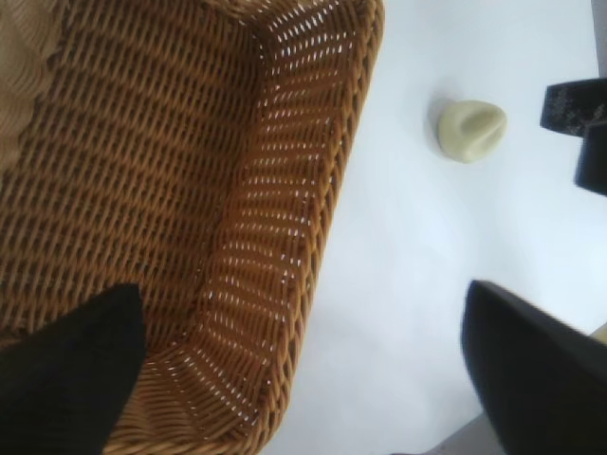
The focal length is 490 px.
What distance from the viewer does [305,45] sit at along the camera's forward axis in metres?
0.33

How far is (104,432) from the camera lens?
0.10 metres

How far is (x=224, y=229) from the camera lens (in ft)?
1.09

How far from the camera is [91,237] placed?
0.29 m

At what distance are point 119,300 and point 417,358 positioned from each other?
39.6 centimetres

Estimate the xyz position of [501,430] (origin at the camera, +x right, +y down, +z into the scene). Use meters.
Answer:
(0.040, 0.045, 0.104)

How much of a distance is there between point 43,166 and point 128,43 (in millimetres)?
90

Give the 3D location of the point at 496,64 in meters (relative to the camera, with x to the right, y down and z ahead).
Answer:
(0.193, -0.155, 0.510)

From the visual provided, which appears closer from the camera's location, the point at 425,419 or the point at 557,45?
the point at 425,419

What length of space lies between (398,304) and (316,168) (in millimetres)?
209

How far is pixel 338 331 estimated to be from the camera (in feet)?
1.33

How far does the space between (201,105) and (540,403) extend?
28.5cm

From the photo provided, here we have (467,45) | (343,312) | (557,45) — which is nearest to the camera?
(343,312)

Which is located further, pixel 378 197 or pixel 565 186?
pixel 565 186

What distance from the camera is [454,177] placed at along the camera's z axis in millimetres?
480

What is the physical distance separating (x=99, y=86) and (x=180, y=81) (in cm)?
5.0

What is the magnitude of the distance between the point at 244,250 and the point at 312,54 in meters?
0.14

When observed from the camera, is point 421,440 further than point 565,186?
No

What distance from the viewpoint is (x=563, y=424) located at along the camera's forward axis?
0.262ft

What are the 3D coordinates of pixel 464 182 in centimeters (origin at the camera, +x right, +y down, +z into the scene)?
(15.4, -3.2, 48.8)

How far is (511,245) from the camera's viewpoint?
53.1 centimetres

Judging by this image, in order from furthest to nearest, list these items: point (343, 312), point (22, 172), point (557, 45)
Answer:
1. point (557, 45)
2. point (343, 312)
3. point (22, 172)

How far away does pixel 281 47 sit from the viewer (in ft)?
1.13
